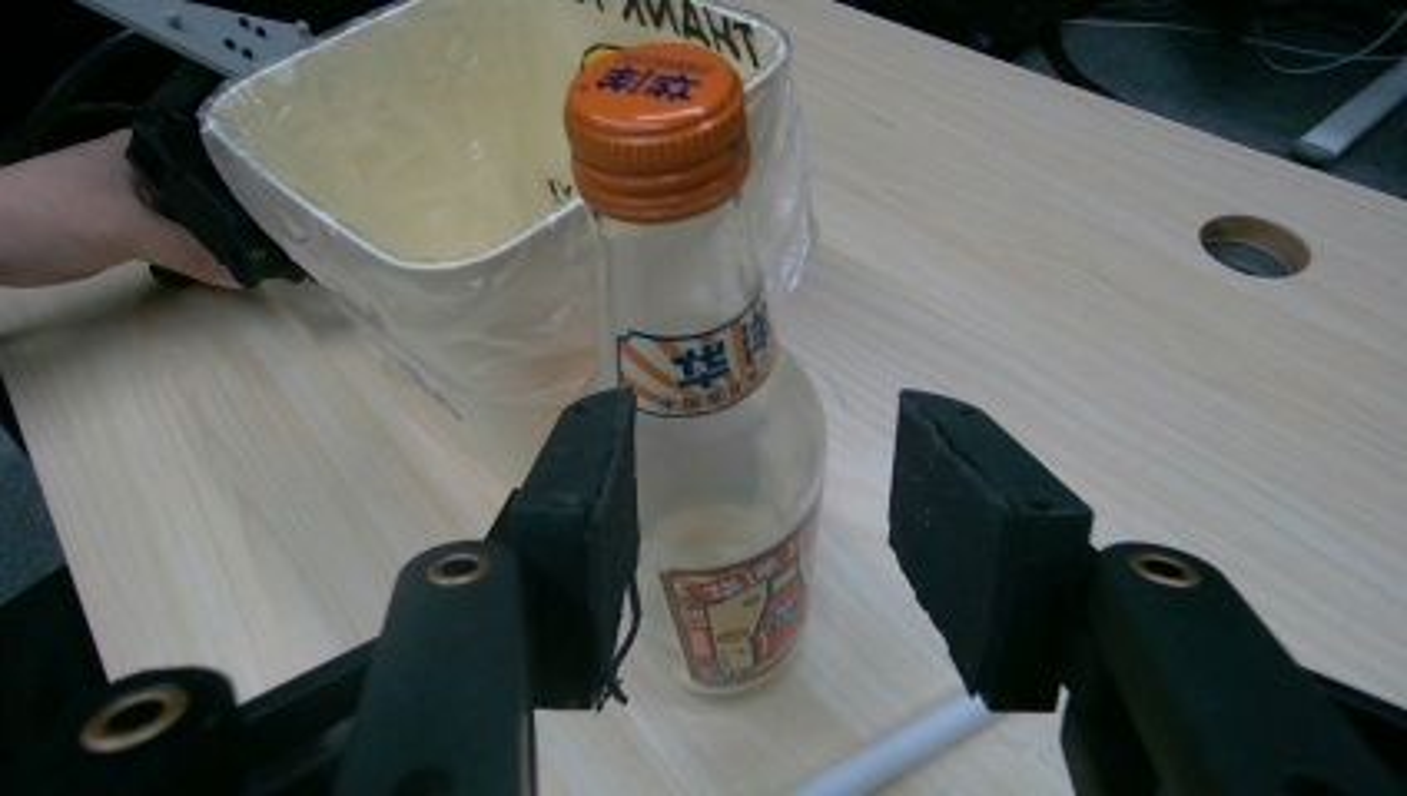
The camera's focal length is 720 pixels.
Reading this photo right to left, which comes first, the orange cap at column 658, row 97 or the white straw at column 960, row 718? the white straw
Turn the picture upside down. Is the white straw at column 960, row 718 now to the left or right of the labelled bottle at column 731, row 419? left
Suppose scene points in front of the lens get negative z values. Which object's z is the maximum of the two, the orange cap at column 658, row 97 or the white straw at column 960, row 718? the orange cap
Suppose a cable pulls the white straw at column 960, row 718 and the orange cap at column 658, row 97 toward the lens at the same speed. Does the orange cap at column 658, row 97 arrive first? yes
